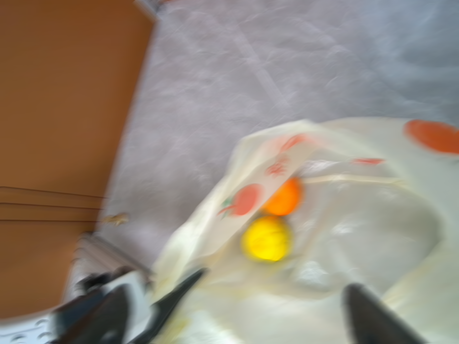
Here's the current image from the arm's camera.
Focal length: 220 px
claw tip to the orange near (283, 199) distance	251 mm
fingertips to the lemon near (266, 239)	244 mm
